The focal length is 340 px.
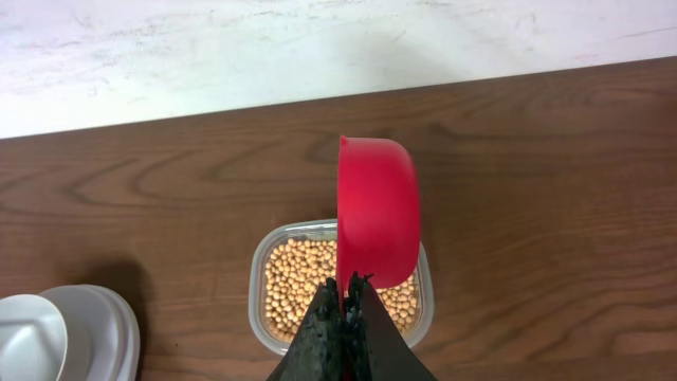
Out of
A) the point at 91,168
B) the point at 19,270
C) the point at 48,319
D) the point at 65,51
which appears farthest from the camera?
the point at 91,168

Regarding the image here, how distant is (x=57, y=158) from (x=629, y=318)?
2.366 feet

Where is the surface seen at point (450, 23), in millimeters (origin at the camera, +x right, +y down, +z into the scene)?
(136, -196, 405)

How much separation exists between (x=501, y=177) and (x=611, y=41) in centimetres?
25.0

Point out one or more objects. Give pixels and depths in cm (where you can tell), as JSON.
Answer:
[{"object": "beans", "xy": [291, 279], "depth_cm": 32.3}, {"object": "red scoop", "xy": [376, 213]}, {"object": "clear tub", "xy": [256, 319]}]

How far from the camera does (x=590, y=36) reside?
1.443 ft

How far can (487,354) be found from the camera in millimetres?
328

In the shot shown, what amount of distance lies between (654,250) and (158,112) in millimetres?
623

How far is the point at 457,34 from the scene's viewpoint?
418 mm

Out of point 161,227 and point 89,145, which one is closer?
point 161,227

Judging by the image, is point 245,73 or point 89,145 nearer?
point 245,73

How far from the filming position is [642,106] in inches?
17.43

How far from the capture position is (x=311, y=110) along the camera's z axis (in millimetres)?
485

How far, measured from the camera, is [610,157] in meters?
0.412

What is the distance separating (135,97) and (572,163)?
56.2 centimetres

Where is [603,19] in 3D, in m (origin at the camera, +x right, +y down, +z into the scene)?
(0.332, -0.209, 0.421)

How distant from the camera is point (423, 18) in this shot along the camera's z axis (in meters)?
0.395

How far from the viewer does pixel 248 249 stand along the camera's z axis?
0.398m
